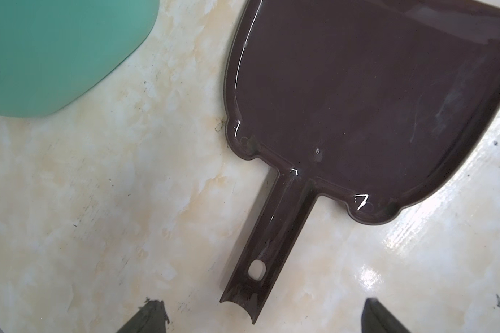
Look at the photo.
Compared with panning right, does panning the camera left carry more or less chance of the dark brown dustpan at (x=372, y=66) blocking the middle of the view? less
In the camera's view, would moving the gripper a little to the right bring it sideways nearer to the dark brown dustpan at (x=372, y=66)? yes
